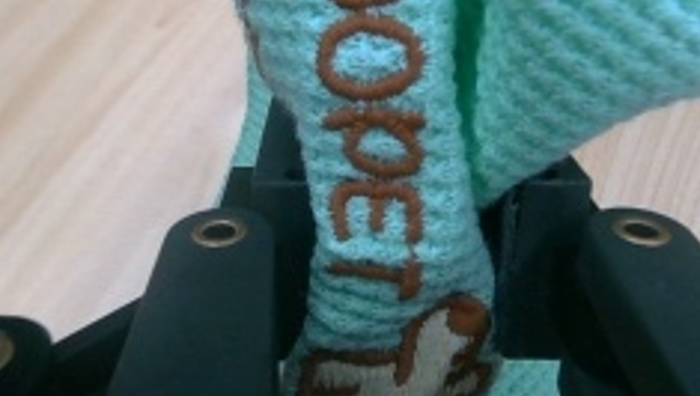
The distance between the lens and the point at column 174, row 117 is 280 mm.
Looking through the camera, the point at column 591, row 296 is about 74 mm away.
When the point at column 102, row 281 and the point at column 525, row 227 are compared by distance to the camera, the closer is the point at column 525, row 227.
